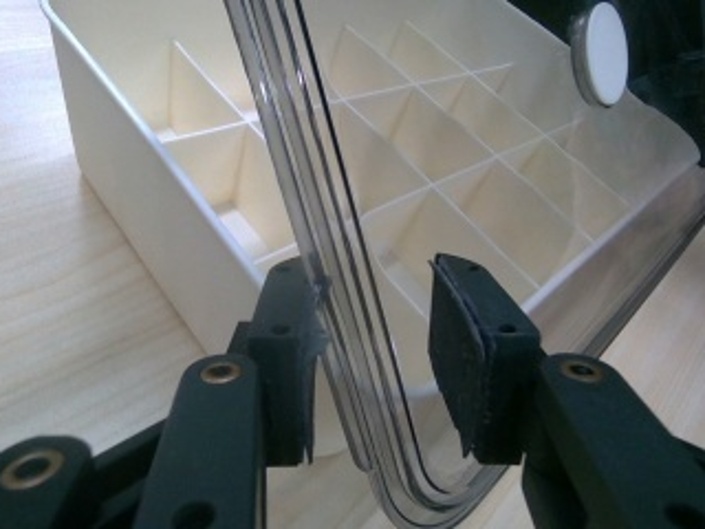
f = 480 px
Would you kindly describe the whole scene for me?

A cream box divided into many small compartments sits on a light wood-grain surface. A clear plastic lid with a round white knob is tilted in front of it, its edge passing between two dark gripper fingers. The visible compartments look empty, and the top right corner of the view is dark.

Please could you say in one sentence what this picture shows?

The picture shows a robot gripper with its dark fingers on either side of the edge of a transparent lid, with a cream compartment box behind it on a pale wooden surface.

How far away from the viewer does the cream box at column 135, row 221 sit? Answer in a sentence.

The camera depth at the cream box at column 135, row 221 is 17.8 centimetres.

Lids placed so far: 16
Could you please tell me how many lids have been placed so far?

16 lids

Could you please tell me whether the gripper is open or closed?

The gripper is open.

